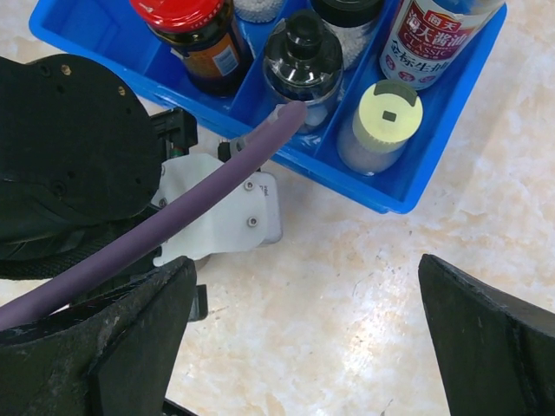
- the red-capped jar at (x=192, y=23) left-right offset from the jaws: left by 7.8cm
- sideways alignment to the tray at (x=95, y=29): left by 20.7cm
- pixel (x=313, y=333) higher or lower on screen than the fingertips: lower
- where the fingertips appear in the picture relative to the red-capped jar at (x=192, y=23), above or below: below
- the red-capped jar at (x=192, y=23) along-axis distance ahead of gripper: 17.4cm
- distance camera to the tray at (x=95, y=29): 35.6cm
